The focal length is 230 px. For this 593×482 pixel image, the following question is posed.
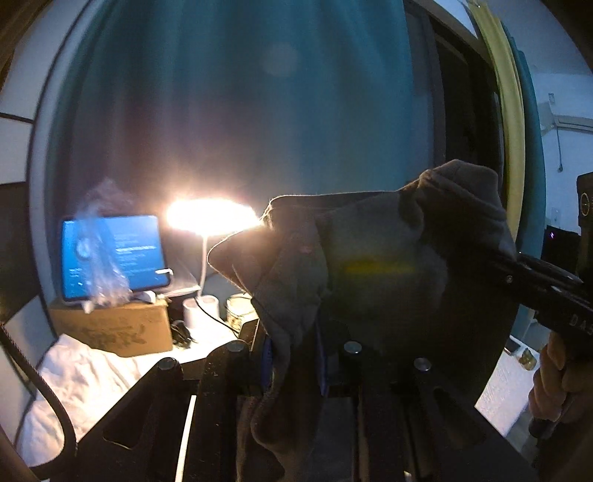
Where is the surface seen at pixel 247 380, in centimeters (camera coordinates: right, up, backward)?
(-1.6, -4.5, -6.6)

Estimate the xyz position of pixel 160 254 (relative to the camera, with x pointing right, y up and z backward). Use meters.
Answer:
(-0.276, -0.019, -0.406)

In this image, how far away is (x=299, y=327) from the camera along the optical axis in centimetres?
9.1

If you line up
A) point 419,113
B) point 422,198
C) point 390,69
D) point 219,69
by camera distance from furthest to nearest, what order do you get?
point 419,113 → point 390,69 → point 219,69 → point 422,198

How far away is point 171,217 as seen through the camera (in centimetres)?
32.4

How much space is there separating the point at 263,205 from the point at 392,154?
13.23 inches

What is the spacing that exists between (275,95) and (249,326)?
47.1 centimetres

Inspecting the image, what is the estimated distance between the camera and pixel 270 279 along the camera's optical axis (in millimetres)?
93

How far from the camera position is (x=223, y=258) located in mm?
116

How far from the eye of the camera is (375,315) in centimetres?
11.4

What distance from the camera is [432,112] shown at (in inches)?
25.96

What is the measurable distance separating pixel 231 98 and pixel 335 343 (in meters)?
0.48

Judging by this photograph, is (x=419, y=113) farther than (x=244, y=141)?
Yes

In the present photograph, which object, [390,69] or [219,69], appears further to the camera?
[390,69]

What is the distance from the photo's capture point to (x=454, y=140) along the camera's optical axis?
694 millimetres

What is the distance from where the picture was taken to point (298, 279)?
0.10m

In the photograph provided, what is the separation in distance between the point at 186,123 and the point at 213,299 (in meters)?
0.41

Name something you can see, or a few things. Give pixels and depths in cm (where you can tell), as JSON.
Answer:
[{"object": "lit tablet", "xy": [113, 256], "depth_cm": 32.4}, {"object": "cardboard box", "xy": [115, 328], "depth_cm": 31.0}, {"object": "white-covered table", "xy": [74, 389]}, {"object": "bright desk lamp", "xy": [211, 217], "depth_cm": 37.2}, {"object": "small grey garment", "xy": [371, 260], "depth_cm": 11.4}]
